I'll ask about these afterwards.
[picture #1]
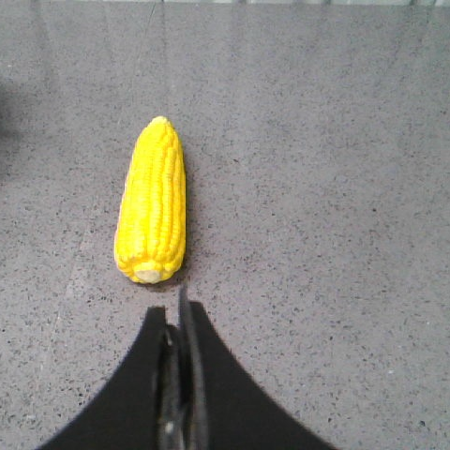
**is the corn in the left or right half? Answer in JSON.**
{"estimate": "left"}

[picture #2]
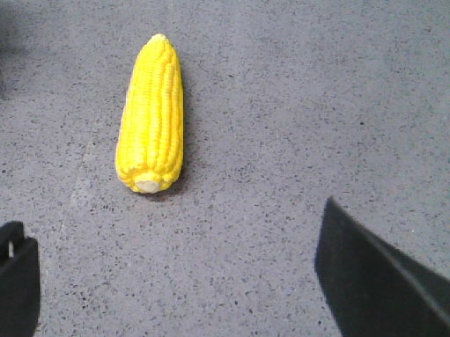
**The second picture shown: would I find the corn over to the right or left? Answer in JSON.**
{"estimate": "left"}

